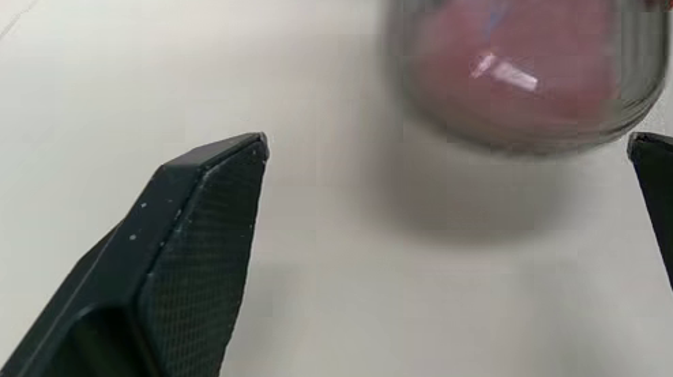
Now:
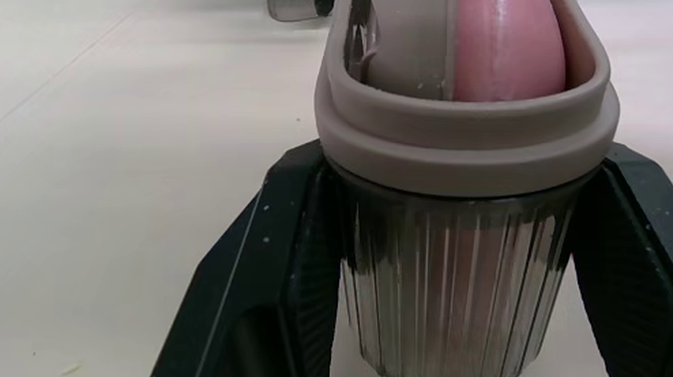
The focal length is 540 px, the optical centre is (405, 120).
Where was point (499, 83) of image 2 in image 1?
moved
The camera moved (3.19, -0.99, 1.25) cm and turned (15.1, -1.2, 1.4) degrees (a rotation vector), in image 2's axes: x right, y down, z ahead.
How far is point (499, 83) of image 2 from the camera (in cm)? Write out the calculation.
Match in image 1: it moved, so can't triangulate
Estimated depth ≈ 7.1 cm
